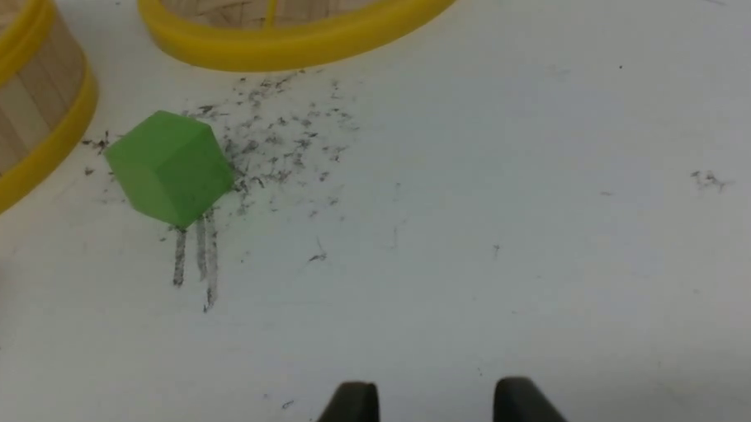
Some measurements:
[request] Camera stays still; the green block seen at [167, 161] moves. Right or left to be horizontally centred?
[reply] right
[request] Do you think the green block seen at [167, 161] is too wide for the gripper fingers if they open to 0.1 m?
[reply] no
